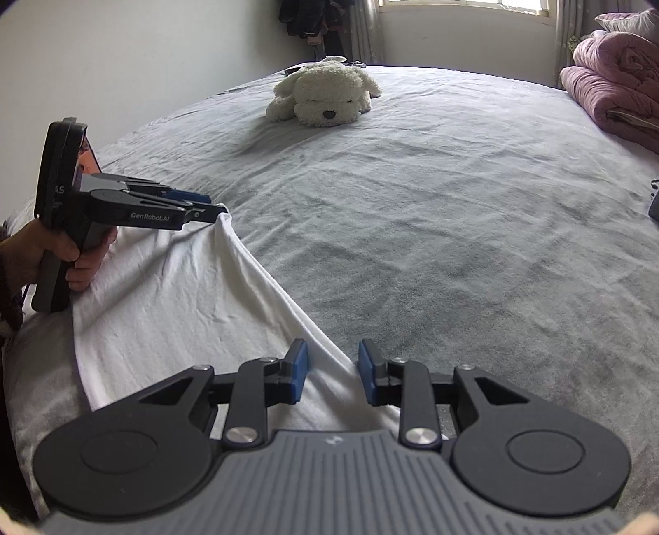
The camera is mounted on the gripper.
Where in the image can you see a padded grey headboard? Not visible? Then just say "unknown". unknown
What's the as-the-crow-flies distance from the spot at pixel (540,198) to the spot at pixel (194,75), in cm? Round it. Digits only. 211
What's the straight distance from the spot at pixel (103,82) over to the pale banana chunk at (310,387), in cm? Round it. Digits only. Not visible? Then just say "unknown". unknown
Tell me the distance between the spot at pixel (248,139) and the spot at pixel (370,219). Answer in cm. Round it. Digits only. 35
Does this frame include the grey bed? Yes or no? yes
